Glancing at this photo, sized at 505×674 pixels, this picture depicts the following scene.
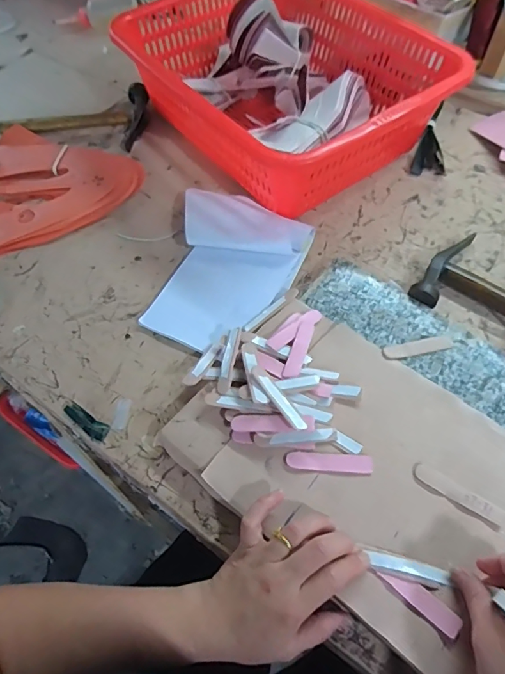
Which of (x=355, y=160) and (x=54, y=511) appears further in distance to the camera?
(x=54, y=511)

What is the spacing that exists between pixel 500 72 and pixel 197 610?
0.83 meters

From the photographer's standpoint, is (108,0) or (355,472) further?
(108,0)

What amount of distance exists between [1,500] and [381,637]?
102.9 centimetres

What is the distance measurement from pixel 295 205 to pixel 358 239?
9.3 cm

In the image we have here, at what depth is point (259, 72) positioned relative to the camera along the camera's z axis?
2.083 ft

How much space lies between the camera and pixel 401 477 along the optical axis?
0.41 meters

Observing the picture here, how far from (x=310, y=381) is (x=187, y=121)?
0.42 m

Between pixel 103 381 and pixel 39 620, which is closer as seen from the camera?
pixel 39 620

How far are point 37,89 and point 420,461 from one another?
0.82 metres

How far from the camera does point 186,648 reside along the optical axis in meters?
0.34

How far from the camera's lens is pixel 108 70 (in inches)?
30.50

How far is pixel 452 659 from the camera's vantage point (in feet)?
1.09

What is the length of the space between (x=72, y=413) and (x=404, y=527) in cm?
33.1

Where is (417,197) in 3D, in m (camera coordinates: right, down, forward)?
(0.227, -0.191, 0.626)

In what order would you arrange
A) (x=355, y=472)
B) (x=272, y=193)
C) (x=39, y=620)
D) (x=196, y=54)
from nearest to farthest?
(x=39, y=620)
(x=355, y=472)
(x=272, y=193)
(x=196, y=54)

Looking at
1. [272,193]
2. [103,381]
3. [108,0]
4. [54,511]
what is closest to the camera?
[103,381]

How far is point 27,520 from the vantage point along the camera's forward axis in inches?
42.06

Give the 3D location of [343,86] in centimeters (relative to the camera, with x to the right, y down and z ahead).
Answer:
(12.6, -34.6, 63.1)

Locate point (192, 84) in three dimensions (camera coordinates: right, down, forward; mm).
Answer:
(-92, -388, 696)

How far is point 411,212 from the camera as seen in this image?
61.3cm

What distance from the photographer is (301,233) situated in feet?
1.84

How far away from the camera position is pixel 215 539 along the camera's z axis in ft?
1.32
